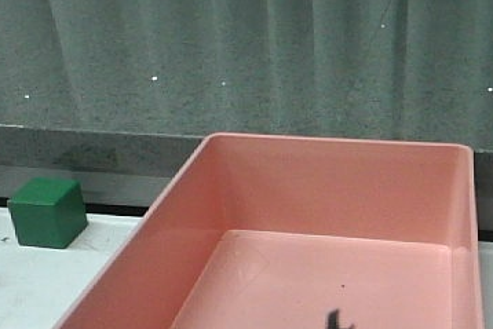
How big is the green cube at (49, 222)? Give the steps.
Physical span ~ 7.1 cm
Edges: (40, 178), (55, 246)
Span in pixels = sqrt((55 - 40)**2 + (246 - 178)**2) = 70 px
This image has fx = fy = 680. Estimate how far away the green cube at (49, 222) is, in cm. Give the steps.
Distance from the camera = focal length * physical span / span in pixels = 680 * 7.1 / 70 = 69.0 cm
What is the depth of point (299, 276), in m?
0.589
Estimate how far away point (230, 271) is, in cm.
59.6
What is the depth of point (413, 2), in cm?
111.7
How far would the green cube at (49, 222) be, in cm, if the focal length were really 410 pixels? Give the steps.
Distance from the camera = focal length * physical span / span in pixels = 410 * 7.1 / 70 = 41.6 cm
